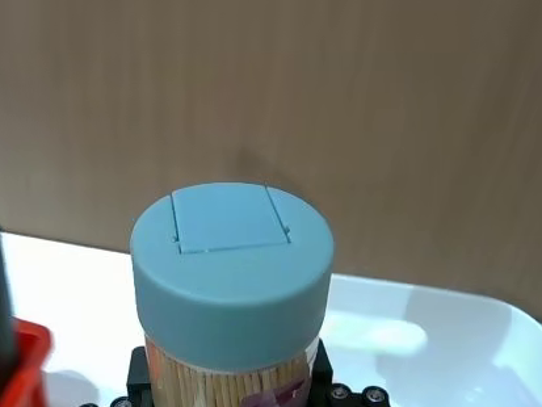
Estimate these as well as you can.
(1) Check whether the spot at pixel (318, 314) lies at a greater depth than the spot at pixel (442, 124).
Solution: No
(2) depth of the spot at pixel (85, 293)
In cm, please. Roughly is fine.
Solution: Close to 46 cm.
(3) Let me know the depth of the spot at pixel (37, 294). In cm, please. Roughly is fine.
Solution: Around 45 cm.
(4) What's the length of the vector from the spot at pixel (37, 294) to the spot at pixel (442, 124) in cm? Roughly is fine.
Solution: Close to 38 cm.
(5) Can you tell how far the spot at pixel (54, 209) is from the camera in cm? Roughly is fine.
Solution: Looks like 49 cm.
(6) Tell me the distance from the viewpoint to the spot at pixel (20, 25). In cm, please. Roughly is fine.
Solution: I'd say 40 cm.
(7) In this picture, how far from the camera is the spot at pixel (28, 387) in cm? Roughly is fine.
Solution: Depth: 30 cm.
